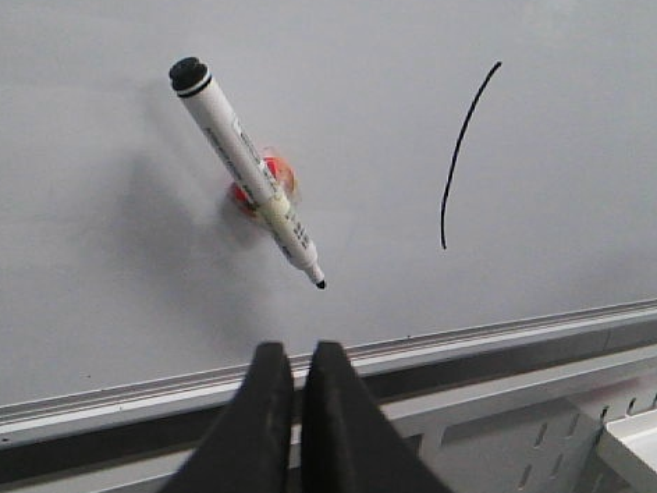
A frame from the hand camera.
Of the spot at (440, 227) and the spot at (565, 341), which lies nearer to the camera?
spot at (440, 227)
Tell me the distance between the camera and the spot at (0, 84). [mm] No need to be exact. Just the number.
234
Which one's further back, the spot at (241, 84) or the spot at (61, 481)?
spot at (61, 481)
Distance of the spot at (482, 60) from the lens (mm)? No need to be exact. Just the number.
352
What's the z-distance of the spot at (124, 433) from the camera (mm)? No need to be exact. Just the number.
333
